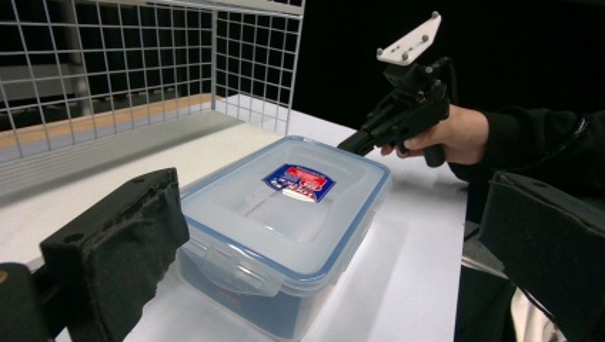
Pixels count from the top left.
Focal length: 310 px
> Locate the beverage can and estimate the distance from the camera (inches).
I can't tell, because I don't see any beverage can.
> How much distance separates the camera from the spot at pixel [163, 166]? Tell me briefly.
The spot at pixel [163, 166] appears at a camera distance of 14.0 inches.
